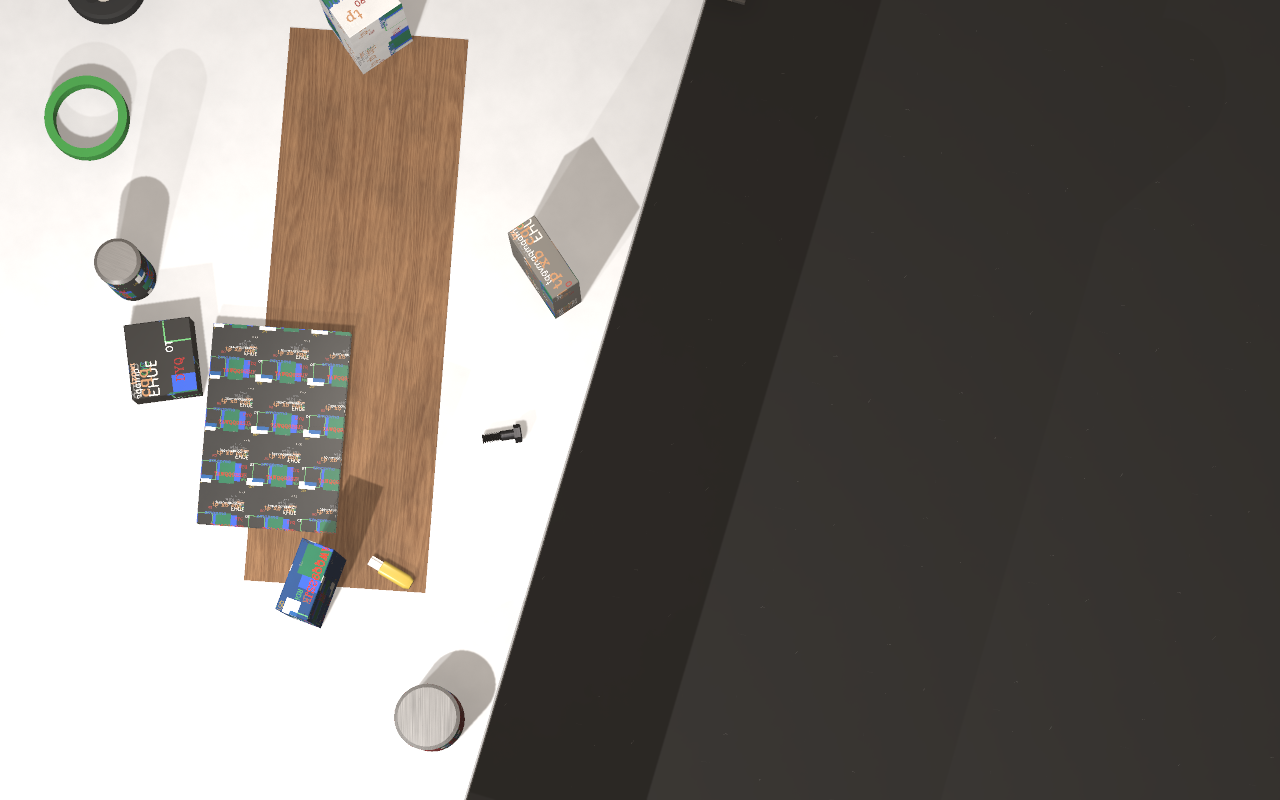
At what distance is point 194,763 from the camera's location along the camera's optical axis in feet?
13.044

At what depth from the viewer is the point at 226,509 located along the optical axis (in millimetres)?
3992

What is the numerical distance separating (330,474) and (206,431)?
0.152 meters

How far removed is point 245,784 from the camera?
13.034ft

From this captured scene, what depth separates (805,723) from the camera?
491.0cm

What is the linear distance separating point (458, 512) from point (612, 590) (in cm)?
94.9

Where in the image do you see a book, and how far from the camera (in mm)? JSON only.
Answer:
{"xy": [274, 428], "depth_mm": 4003}

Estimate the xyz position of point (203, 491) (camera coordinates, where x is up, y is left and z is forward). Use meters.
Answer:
(-0.105, 0.503, 3.995)

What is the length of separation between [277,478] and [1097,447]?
1.438 metres

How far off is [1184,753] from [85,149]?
184.0 cm

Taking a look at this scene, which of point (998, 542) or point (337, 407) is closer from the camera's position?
point (337, 407)

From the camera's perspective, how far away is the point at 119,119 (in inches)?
159.02

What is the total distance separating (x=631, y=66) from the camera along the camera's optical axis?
13.354 feet

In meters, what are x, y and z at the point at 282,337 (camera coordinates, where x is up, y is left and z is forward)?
(0.072, 0.414, 4.016)

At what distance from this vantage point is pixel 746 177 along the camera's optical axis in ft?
16.409

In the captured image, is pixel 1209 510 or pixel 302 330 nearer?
pixel 302 330

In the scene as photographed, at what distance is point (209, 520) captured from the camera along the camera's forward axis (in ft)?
13.094

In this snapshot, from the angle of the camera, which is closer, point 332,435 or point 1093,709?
point 332,435
